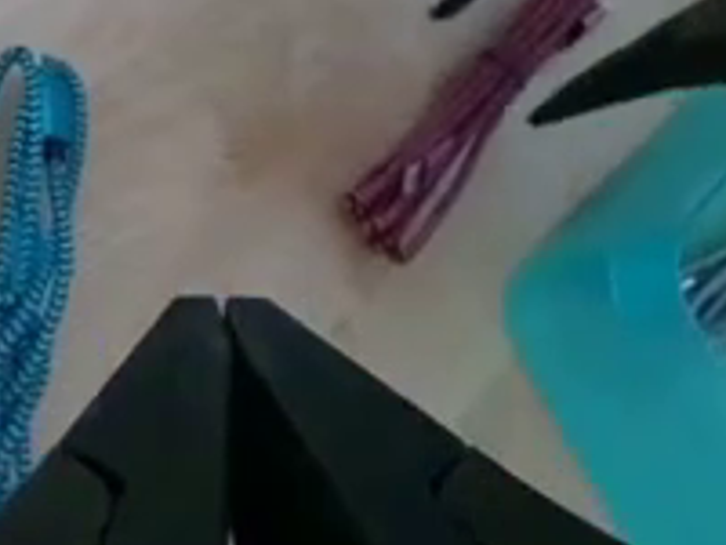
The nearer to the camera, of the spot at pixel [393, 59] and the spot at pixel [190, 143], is the spot at pixel [190, 143].
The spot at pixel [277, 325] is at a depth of 101 mm.
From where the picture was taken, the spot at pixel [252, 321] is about 102 mm away.
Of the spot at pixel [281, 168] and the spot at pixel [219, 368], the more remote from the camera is the spot at pixel [281, 168].
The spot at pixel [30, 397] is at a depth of 266 mm.
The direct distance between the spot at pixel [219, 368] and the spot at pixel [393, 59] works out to 297 mm.
